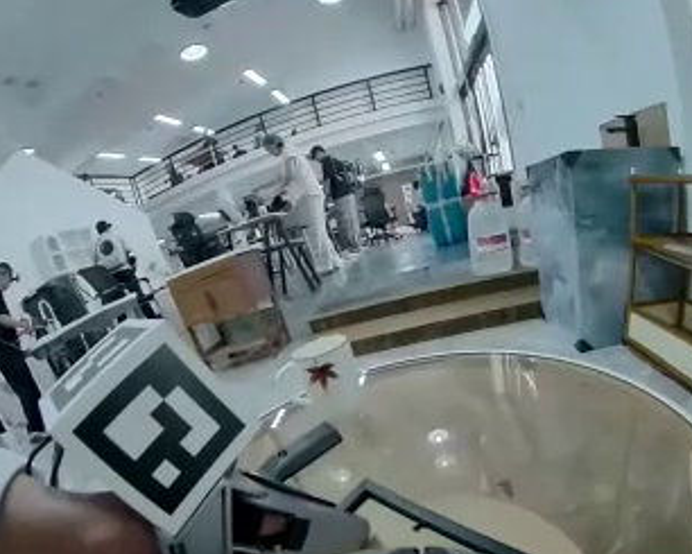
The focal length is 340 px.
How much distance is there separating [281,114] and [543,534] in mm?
6019

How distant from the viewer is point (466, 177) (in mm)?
4658

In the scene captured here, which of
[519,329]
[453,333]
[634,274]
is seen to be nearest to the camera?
[634,274]

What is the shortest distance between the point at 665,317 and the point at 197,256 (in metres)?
3.640

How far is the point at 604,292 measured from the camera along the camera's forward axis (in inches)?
41.93

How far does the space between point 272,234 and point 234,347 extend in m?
0.845

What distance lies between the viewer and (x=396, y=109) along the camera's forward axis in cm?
503.1

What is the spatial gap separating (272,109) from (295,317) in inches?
164.94

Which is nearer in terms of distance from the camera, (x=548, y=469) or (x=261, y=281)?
(x=548, y=469)

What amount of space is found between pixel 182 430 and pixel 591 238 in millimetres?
1325

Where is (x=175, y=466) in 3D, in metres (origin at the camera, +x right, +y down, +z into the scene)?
(-0.071, 0.068, 0.120)

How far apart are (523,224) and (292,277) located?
198.3cm

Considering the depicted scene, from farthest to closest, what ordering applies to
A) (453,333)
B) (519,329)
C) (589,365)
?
(453,333) → (519,329) → (589,365)

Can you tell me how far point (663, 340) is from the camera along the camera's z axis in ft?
2.627

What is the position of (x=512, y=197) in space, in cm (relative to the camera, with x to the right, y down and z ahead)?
(108.9, -59.4, 224.5)

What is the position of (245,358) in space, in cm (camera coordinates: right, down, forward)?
(-70.4, 52.7, 236.3)

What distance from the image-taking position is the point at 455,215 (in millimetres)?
3365

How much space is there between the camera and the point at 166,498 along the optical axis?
11.2 cm

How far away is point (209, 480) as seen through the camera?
0.124 metres

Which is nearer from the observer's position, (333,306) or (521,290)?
(521,290)

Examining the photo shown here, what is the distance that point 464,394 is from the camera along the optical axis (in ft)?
1.491

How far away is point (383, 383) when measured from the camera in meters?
0.504

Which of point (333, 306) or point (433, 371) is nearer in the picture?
point (433, 371)
